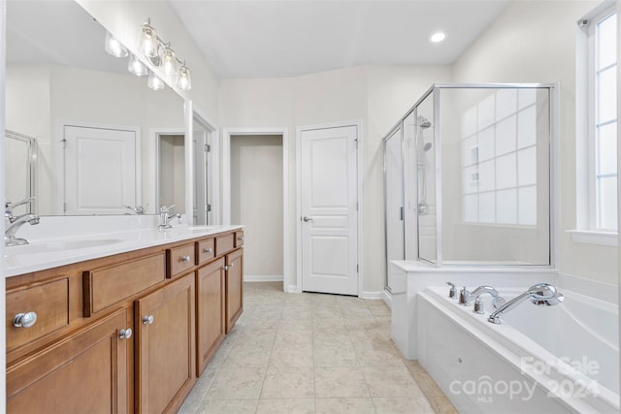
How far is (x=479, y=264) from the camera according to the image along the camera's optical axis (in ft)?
6.74

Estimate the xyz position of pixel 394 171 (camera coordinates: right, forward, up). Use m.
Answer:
(0.84, 3.09, 0.36)

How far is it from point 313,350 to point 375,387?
55 centimetres

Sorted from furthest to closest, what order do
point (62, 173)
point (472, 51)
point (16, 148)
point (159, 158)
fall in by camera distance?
point (472, 51), point (159, 158), point (62, 173), point (16, 148)

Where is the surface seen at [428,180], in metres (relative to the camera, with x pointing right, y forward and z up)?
(0.86, 2.23, 0.19)

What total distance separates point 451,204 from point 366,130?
144cm

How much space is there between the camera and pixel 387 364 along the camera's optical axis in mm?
1885

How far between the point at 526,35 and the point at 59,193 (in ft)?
10.0

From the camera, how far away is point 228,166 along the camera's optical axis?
12.1 ft

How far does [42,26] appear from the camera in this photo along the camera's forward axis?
4.22ft

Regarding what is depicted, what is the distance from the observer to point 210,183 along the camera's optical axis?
3.41 m

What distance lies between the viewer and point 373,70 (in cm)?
336

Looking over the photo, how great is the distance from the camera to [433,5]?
2.45m

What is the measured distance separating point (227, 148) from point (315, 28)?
165 cm

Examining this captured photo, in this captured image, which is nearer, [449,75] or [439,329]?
[439,329]

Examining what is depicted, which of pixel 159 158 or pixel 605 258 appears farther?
pixel 159 158

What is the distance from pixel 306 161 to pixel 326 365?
2.28 meters

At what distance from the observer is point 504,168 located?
228cm

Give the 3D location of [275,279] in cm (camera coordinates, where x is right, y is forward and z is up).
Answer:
(-49, 429, -101)

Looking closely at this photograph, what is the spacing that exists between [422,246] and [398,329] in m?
0.62

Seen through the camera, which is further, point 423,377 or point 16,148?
point 423,377

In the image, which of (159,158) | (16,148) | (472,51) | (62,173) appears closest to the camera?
(16,148)

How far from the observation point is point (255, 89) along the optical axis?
3666 millimetres
